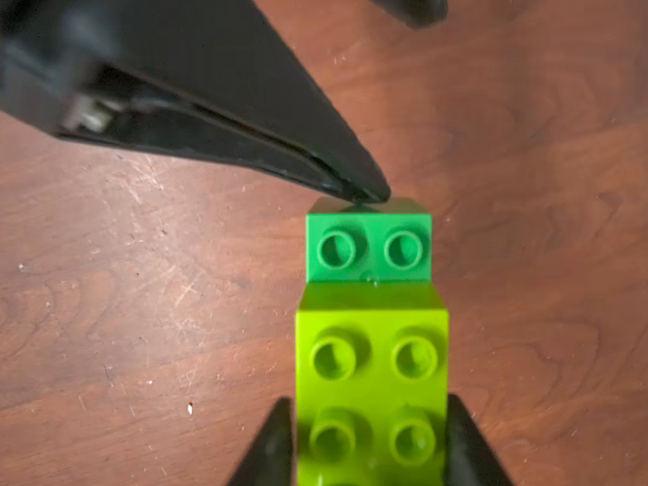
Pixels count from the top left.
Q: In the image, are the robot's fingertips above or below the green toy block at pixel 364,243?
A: Below.
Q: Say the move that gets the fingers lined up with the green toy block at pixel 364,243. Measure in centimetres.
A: Left 0.3 cm, up 3.1 cm.
